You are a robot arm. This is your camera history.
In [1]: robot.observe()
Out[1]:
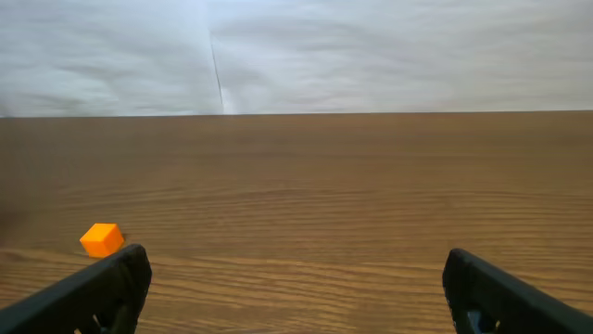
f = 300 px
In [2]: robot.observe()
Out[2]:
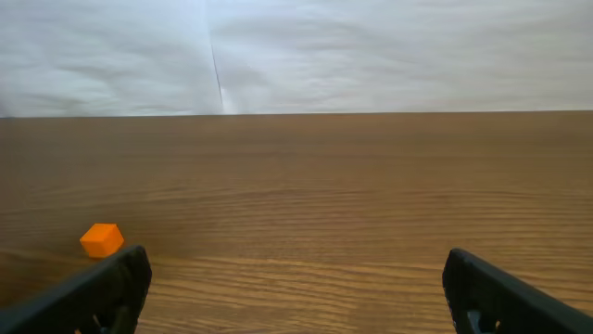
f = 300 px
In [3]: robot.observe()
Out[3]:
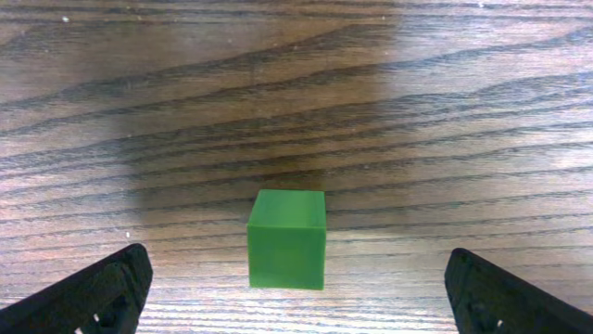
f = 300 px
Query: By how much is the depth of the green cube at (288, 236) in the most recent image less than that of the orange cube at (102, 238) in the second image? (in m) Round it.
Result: 0.23 meters
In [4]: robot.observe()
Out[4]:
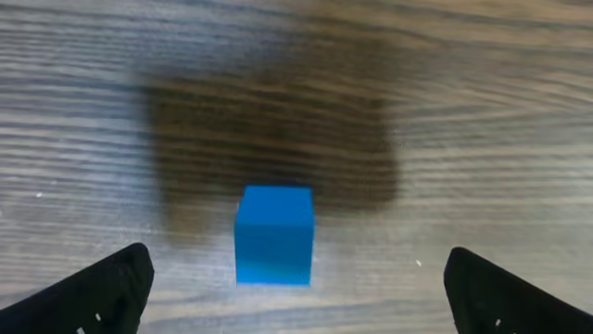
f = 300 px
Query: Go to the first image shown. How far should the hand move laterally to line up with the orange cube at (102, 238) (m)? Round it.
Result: Left by 0.21 meters
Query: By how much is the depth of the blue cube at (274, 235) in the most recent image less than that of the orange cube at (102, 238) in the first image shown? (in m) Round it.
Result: 0.23 meters
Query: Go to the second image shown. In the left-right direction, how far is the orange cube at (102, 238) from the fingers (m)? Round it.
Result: Left by 0.21 meters
